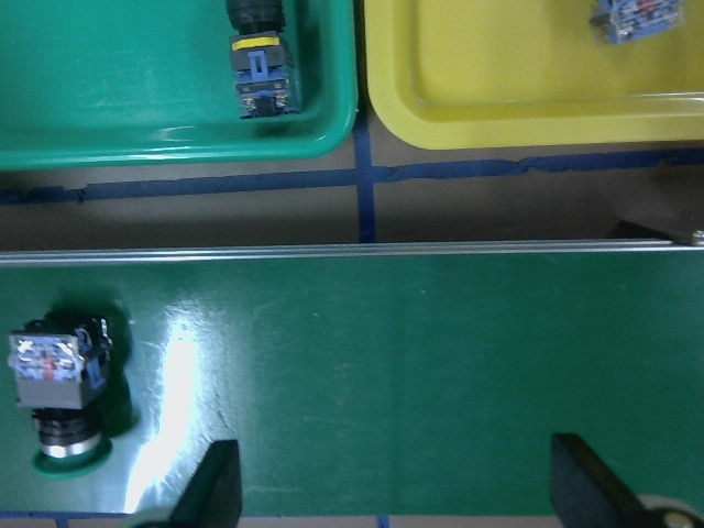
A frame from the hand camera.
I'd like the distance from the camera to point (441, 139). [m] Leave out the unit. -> 0.272
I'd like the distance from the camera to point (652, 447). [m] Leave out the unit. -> 0.267
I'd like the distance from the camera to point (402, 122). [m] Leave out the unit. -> 0.271
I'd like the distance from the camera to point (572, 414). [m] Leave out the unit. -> 0.265
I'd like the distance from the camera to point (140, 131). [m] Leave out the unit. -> 0.305
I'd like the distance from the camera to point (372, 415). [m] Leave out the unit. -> 0.272
